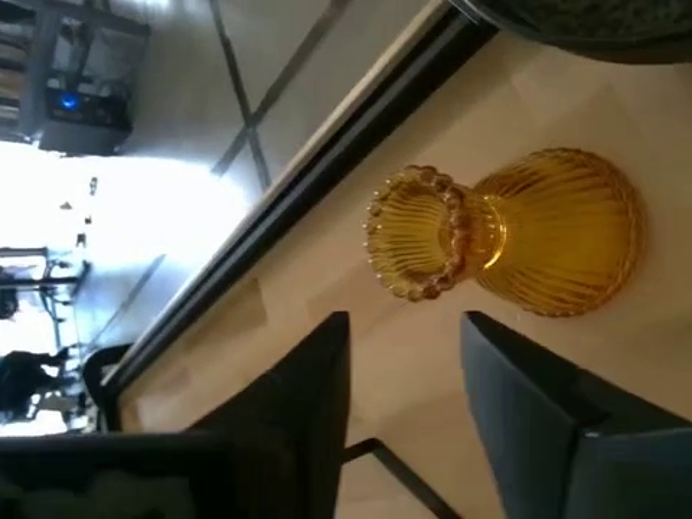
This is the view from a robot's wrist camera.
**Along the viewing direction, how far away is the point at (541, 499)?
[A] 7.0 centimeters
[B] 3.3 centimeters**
[A] 7.0 centimeters

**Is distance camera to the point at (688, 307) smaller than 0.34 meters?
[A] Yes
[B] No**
[A] Yes

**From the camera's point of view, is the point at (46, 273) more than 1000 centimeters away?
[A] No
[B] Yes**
[A] No

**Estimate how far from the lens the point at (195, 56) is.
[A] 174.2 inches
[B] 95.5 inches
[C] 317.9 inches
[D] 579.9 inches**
[B] 95.5 inches

